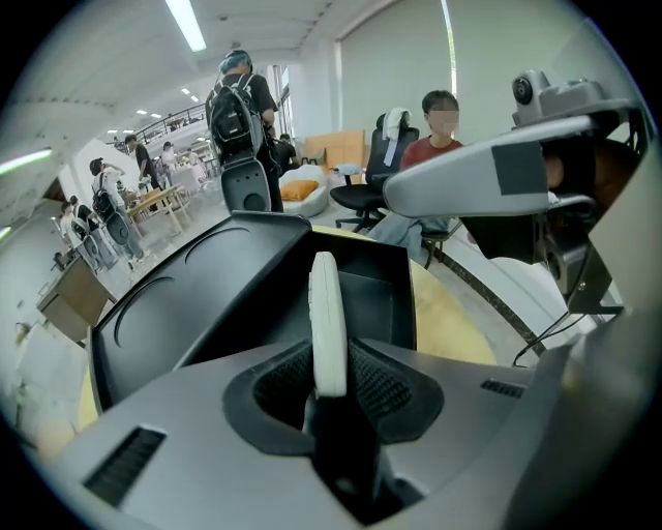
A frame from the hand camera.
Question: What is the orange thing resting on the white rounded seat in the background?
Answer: A cushion

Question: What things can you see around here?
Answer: There is an open black box on a table, a slim white object in the gripper, an office chair, a white seat, wooden tables, backpacks and several people.

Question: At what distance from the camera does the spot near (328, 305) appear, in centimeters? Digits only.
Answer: 9.6

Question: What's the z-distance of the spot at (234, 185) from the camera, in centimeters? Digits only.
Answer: 88.1

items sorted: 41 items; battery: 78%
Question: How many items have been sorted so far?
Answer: 41 items

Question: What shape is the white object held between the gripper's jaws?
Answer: Long and slim with rounded ends

